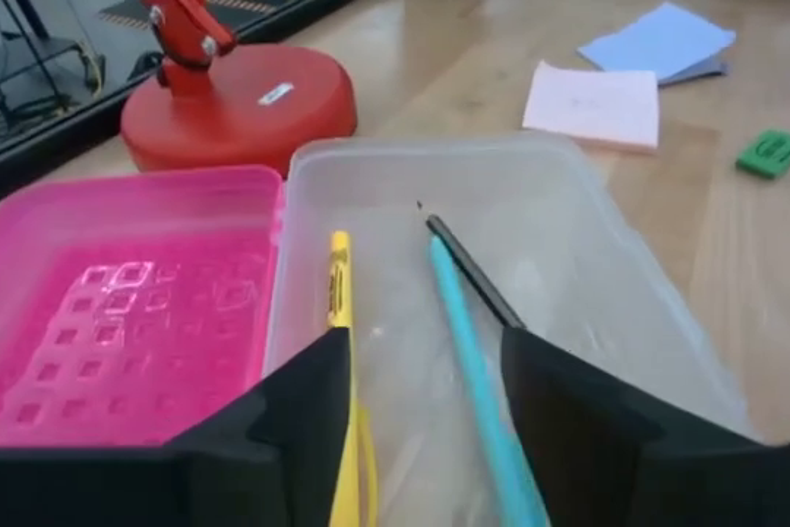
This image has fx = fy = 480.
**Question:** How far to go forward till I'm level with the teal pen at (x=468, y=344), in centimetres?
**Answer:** Close to 5.7 centimetres.

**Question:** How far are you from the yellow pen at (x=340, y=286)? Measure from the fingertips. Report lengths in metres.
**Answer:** About 0.088 metres.

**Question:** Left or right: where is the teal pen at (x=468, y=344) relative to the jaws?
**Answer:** Right, as far as I can tell.

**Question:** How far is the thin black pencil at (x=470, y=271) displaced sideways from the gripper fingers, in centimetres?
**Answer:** My estimate is 2.5 centimetres right.

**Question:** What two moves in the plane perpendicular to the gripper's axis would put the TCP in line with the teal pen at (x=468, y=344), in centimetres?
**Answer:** Shift 2.0 centimetres right and 3.0 centimetres down.

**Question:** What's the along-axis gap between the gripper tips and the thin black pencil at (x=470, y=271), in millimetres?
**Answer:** About 92 millimetres, forward only.

